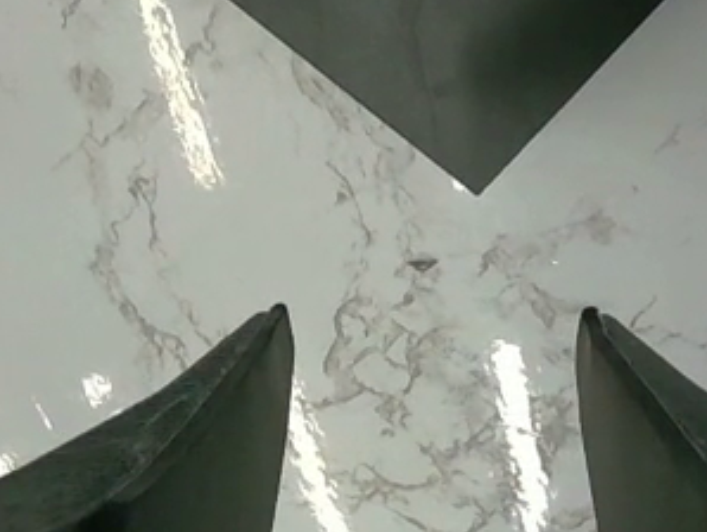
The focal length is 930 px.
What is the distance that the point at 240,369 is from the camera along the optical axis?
12.0 centimetres

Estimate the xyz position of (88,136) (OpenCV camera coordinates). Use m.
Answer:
(-0.071, -0.035, 0.256)

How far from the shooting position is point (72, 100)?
0.823 ft

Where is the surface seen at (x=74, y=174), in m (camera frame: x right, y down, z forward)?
(-0.077, -0.026, 0.267)

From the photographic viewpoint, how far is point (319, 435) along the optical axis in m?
0.29

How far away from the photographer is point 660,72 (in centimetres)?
18.3

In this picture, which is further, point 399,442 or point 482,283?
point 399,442

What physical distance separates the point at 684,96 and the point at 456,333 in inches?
3.57

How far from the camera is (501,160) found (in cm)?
18.0

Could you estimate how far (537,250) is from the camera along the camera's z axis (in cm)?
22.0

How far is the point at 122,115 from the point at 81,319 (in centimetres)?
8.4

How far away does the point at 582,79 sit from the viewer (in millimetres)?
163

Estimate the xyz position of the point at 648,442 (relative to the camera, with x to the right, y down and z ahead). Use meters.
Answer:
(0.031, 0.019, 0.097)

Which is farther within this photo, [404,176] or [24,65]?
[24,65]

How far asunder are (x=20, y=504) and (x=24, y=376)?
0.878 feet

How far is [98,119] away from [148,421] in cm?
16.5

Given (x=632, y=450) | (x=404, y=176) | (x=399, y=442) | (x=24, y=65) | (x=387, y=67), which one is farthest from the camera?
(x=399, y=442)

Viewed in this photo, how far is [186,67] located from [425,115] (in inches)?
3.00

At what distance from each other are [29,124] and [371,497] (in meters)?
0.15

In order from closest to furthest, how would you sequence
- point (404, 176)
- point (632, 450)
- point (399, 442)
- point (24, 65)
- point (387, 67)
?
point (632, 450) → point (387, 67) → point (404, 176) → point (24, 65) → point (399, 442)

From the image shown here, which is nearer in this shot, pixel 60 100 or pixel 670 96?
pixel 670 96

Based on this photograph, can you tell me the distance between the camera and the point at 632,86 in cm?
18.7

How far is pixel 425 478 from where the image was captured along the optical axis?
0.934 feet
